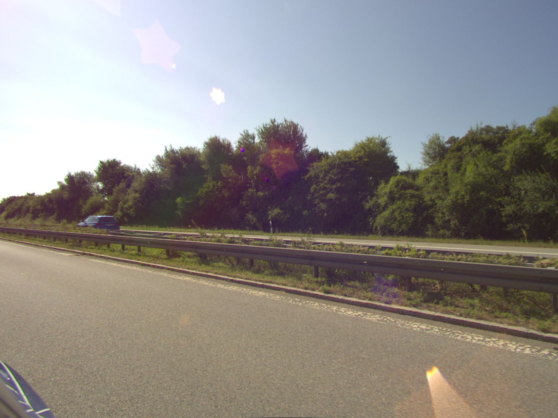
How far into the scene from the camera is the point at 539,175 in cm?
1714

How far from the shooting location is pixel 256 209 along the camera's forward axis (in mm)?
33279

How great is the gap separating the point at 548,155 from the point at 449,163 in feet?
17.5

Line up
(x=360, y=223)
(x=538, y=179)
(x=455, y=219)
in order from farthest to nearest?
(x=360, y=223), (x=455, y=219), (x=538, y=179)

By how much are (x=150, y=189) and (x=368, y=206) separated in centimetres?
3163

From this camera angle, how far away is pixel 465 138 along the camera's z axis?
22.4 m

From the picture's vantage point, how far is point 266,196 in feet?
103

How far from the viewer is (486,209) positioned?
1793 cm

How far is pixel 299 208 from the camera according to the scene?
28619 millimetres

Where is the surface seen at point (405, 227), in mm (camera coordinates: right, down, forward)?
(7832, 1146, 21202)

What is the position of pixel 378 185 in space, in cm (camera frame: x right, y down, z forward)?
(792, -180, 2724)

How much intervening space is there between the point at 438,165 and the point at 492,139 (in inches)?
143

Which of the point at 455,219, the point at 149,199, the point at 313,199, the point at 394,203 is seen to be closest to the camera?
the point at 455,219

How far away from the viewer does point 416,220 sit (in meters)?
21.2

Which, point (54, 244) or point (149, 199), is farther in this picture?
point (149, 199)

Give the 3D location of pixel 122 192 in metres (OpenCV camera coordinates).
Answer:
(-24.48, -2.55, 55.50)

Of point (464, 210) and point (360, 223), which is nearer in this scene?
point (464, 210)

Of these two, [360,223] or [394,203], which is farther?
[360,223]

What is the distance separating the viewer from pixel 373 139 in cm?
2810

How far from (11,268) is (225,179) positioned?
94.3 ft

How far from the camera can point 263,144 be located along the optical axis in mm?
36656

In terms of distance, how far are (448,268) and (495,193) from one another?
52.7ft

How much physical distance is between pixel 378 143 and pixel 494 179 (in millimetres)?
10913
